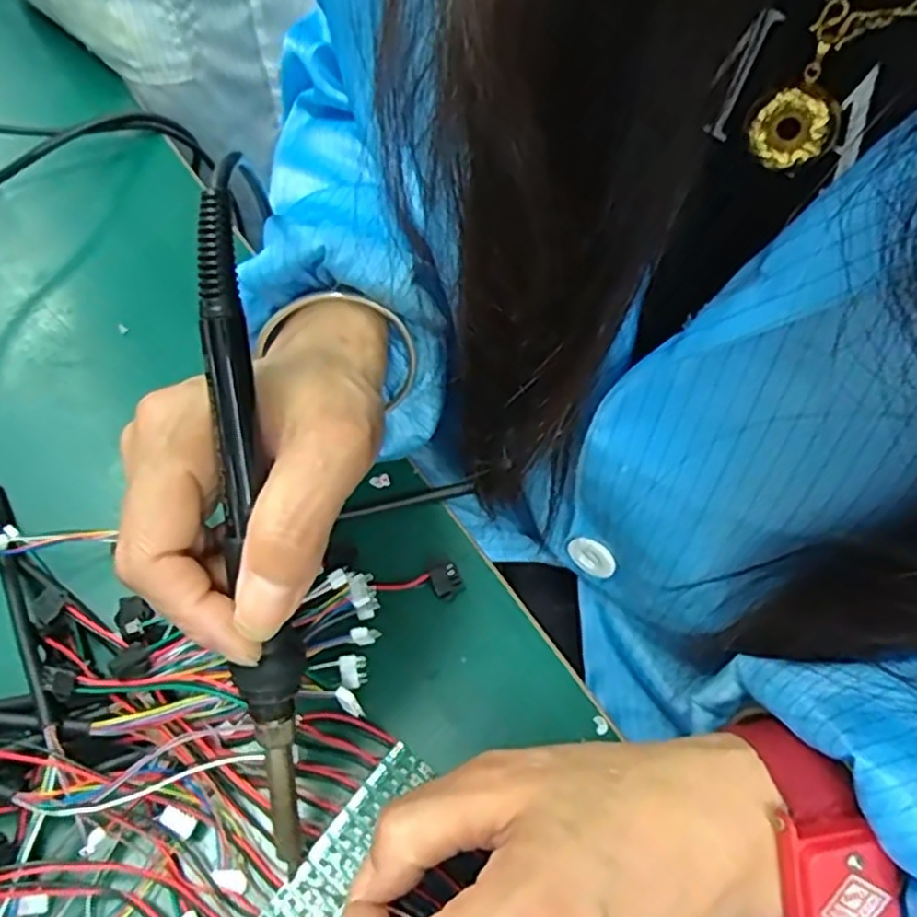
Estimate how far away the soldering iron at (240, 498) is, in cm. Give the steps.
Edges: (227, 156), (289, 871)
Actual span across the line of sight ≈ 20.9 cm
Span in the image = √((289 − 227)² + (871 − 156)²) = 718 px
Focal length ≈ 730 px
Depth = focal length × actual span / span in the image = 730 × 20.9 / 718 = 21.2 cm
